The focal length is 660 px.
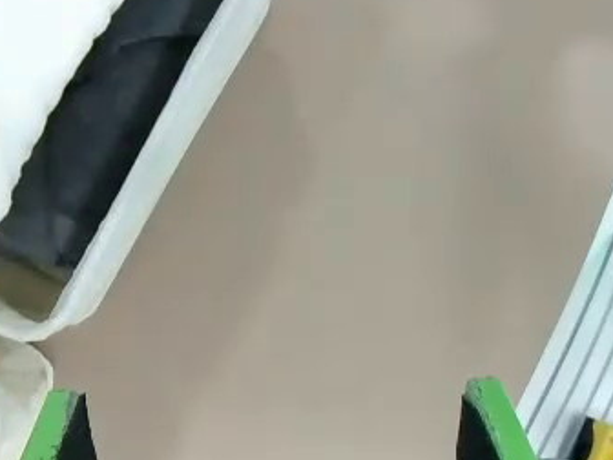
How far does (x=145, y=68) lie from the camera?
1.234ft

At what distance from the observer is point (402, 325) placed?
454mm

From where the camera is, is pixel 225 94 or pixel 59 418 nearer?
pixel 59 418

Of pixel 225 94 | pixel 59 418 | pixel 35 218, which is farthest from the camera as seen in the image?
pixel 225 94

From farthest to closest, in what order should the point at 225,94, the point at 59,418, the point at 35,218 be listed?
the point at 225,94 → the point at 35,218 → the point at 59,418

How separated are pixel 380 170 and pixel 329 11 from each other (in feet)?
0.385

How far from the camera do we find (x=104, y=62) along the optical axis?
375 millimetres

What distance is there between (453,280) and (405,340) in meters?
0.054

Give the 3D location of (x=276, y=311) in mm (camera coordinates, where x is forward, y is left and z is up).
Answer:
(444, 20, -55)

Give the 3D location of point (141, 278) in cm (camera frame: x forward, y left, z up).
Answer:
(43.2, 11.0, -3.3)

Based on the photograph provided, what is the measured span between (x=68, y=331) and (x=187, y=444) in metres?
0.113

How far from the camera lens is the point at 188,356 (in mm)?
437

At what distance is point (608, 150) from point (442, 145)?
139 millimetres

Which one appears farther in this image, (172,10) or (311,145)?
(311,145)

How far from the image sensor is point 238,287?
17.36 inches

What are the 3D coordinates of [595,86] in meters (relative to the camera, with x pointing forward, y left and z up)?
(0.473, -0.226, 0.109)

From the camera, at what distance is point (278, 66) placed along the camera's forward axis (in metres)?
0.444

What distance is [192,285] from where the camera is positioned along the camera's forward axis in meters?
0.437

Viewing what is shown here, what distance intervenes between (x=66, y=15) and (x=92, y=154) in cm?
8.3

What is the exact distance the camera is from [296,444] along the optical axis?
1.461ft

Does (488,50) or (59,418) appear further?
(488,50)

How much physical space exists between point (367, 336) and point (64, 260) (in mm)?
208

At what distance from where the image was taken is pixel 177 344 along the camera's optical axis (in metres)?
0.436
